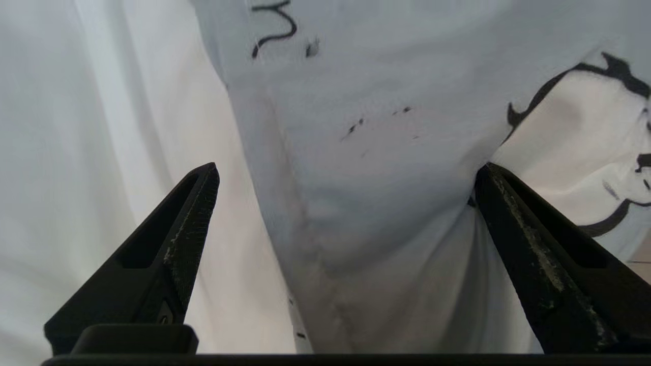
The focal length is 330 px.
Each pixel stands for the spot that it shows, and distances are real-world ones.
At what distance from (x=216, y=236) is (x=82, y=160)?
102mm

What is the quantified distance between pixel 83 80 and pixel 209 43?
98mm

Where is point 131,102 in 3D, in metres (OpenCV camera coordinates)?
(-0.119, -0.050, 0.203)

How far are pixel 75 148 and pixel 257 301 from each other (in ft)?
0.49

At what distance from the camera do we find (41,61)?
20.8 cm

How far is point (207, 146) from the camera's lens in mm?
199

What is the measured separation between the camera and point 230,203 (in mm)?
199

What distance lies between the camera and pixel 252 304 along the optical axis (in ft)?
0.66

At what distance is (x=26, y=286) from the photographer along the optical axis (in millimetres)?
186

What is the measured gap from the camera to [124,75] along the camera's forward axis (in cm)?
20.3

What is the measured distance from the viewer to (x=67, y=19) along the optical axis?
21.9 cm

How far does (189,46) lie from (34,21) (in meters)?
0.11

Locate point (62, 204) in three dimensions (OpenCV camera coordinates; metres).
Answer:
(-0.161, 0.013, 0.202)

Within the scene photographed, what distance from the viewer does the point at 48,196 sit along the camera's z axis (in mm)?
198

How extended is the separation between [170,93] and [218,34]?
4.5cm

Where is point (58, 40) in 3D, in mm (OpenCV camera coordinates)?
(-173, -93, 215)

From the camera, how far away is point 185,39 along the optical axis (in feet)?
0.63
